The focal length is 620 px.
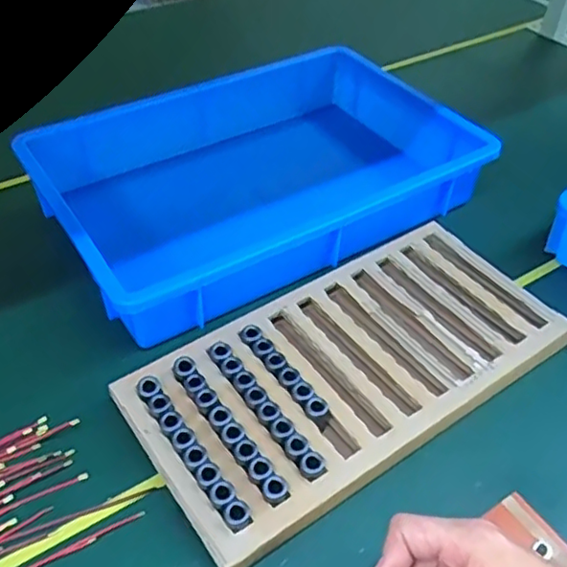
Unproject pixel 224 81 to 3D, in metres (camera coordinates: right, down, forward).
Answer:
(-0.068, -0.234, 0.720)

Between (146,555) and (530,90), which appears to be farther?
(530,90)

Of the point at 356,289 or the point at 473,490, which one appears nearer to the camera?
the point at 473,490

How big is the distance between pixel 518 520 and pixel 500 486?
1.17 inches

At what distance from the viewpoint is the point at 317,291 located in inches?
21.71

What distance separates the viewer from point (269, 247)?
61.3 centimetres

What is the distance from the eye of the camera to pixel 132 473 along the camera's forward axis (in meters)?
0.451

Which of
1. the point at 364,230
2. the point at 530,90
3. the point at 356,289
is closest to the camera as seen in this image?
the point at 356,289

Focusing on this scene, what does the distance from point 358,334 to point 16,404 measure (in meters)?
0.305

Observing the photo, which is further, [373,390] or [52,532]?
[373,390]

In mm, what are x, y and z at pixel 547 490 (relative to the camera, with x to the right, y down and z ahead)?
(195, 153, 456)

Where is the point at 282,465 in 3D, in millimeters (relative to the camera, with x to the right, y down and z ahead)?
(-1, 128, 434)

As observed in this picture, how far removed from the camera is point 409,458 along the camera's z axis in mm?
450

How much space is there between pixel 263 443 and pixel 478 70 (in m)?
0.747

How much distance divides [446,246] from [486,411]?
17.9cm

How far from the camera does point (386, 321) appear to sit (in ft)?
1.766

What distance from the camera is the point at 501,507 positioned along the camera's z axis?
0.431 metres

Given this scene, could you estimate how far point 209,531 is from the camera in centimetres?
40.6

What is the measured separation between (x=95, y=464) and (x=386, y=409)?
0.221m

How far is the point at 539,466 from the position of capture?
18.38 inches

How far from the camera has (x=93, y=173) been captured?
663 millimetres

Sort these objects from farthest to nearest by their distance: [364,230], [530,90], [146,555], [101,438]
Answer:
[530,90]
[364,230]
[101,438]
[146,555]

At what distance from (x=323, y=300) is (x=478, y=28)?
737 millimetres
